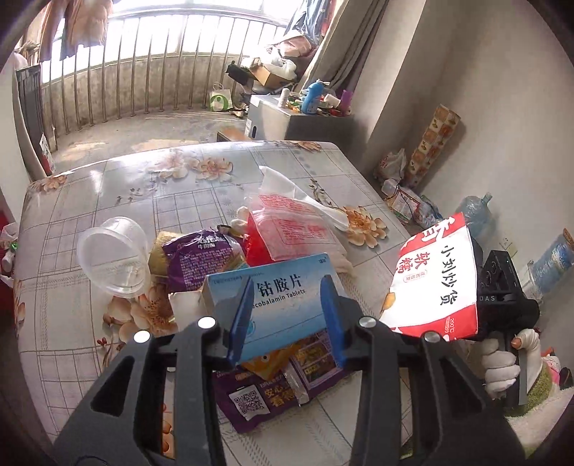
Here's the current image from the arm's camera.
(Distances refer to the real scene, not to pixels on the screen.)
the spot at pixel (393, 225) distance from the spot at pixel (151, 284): 41.0cm.
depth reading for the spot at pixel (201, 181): 33.8cm.
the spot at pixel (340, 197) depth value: 41.3cm.
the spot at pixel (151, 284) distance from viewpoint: 20.1cm.
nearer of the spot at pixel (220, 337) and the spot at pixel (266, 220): The spot at pixel (220, 337).
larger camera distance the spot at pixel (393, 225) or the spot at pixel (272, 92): The spot at pixel (272, 92).
